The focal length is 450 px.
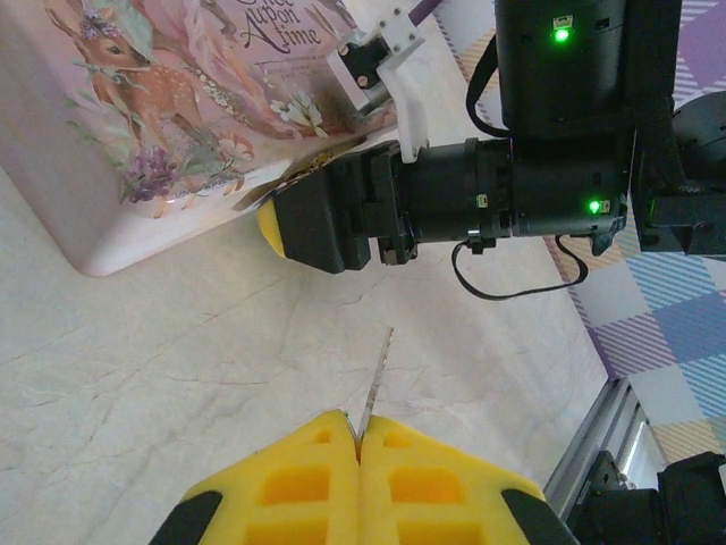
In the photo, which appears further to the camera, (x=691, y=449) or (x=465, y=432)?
(x=691, y=449)

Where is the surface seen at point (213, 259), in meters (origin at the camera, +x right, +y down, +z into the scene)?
(-0.089, -0.009, 0.277)

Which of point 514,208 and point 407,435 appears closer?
point 407,435

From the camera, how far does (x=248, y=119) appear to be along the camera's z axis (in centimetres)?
21.7

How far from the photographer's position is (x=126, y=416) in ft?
0.694

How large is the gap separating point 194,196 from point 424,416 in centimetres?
25.5

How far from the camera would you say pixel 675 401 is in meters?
0.678

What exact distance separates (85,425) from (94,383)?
19 millimetres

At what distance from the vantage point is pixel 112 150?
165 mm

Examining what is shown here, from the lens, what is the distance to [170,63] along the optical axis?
0.647 ft

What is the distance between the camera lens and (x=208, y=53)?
21.5 cm

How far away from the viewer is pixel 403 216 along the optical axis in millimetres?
240

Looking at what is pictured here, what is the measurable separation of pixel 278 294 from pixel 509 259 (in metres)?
0.375

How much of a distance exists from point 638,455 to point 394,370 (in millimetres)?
491

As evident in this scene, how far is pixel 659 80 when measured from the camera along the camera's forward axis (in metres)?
0.182

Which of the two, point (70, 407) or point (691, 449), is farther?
point (691, 449)

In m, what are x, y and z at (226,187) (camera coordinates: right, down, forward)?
(-0.058, -0.039, 0.199)

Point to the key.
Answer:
(379,370)
